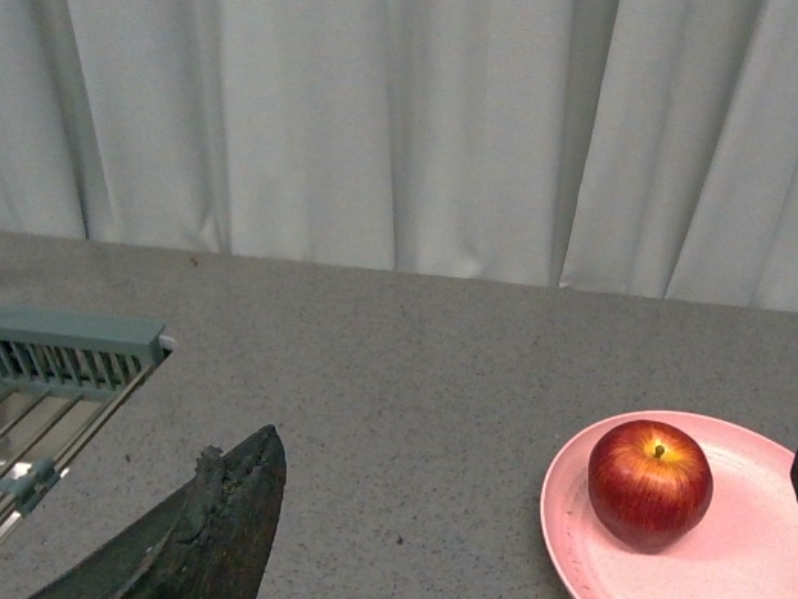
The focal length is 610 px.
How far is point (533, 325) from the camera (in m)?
0.67
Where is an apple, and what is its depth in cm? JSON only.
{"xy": [650, 475], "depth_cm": 38.2}
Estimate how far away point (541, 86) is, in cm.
60.7
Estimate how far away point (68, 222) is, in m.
0.78
